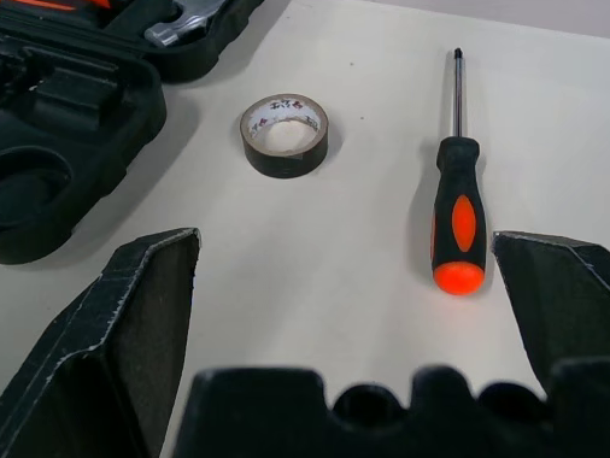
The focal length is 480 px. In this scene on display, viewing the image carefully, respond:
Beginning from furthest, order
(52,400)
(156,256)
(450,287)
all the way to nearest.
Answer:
(450,287) > (156,256) > (52,400)

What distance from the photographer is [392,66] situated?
1.017ft

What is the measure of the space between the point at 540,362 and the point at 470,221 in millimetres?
132

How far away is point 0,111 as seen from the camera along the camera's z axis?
0.884ft

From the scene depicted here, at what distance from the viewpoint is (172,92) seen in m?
0.303

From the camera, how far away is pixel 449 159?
243 mm

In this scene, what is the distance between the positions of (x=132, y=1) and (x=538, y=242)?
13.28 inches

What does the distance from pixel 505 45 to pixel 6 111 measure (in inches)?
12.27

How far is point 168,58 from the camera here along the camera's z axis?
0.968 ft

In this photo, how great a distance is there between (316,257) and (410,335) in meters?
0.058

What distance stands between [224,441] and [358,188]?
0.718 ft

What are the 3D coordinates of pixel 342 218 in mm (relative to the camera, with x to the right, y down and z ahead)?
(20, -5, 247)

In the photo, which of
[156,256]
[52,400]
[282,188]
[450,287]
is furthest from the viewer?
[282,188]

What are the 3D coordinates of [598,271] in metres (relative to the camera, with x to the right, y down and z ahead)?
(0.043, 0.006, 0.069)

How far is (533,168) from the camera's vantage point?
0.257m

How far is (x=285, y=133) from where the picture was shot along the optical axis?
27.9 centimetres

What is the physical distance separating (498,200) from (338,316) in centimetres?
10.5

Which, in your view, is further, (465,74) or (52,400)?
(465,74)

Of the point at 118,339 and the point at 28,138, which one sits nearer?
the point at 118,339

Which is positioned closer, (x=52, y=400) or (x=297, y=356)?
(x=52, y=400)

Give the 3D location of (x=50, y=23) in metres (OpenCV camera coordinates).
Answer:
(-0.160, -0.130, 0.304)

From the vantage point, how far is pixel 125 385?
6.2 centimetres

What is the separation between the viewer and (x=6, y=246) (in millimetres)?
226
